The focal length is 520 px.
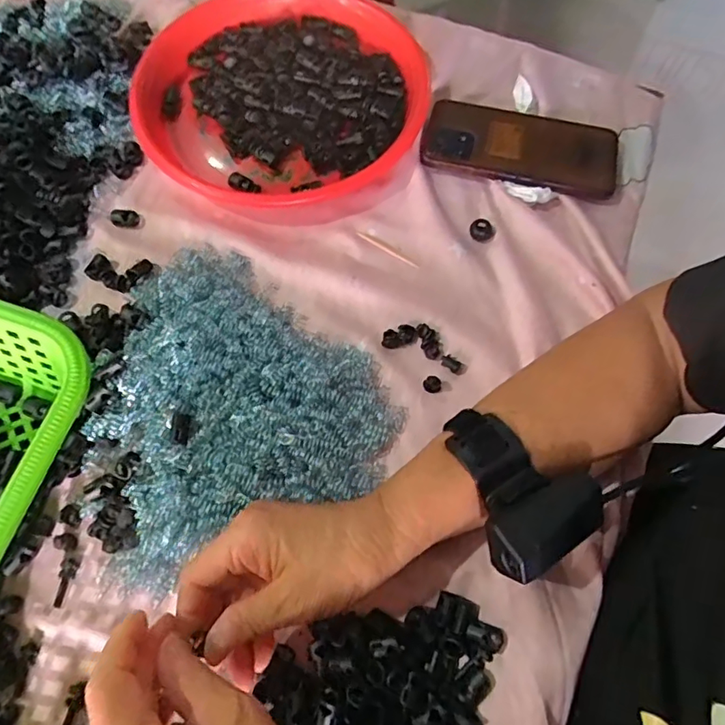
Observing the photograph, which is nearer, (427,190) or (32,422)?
(32,422)

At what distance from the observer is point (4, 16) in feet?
1.675

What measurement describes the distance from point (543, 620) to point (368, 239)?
11.71 inches

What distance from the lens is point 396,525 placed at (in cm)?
28.8

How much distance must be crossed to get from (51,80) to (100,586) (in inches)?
16.70

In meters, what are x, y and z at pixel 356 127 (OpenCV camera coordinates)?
(-0.005, -0.208, 0.461)

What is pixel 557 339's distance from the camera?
39.3cm

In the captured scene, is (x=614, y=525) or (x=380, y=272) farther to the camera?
(x=380, y=272)

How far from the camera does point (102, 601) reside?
33.2cm

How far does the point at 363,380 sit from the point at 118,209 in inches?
10.12

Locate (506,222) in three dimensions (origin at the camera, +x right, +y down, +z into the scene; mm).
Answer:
(120, -117, 433)

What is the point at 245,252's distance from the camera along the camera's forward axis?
41.9 cm

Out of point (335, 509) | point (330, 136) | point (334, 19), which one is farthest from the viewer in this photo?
point (334, 19)

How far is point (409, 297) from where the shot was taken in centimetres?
40.5

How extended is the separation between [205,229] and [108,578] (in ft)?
0.872

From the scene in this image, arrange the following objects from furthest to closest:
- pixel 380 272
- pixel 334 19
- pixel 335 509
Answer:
pixel 334 19, pixel 380 272, pixel 335 509

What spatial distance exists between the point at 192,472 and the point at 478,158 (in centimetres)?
33.9

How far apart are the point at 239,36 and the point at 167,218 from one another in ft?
0.715

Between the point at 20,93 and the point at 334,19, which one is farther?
the point at 334,19

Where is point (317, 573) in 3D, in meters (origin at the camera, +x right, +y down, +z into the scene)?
(-0.024, 0.111, 0.274)

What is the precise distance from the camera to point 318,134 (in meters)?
0.463

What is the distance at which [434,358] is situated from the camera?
389mm

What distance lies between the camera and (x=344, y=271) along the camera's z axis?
0.409 meters
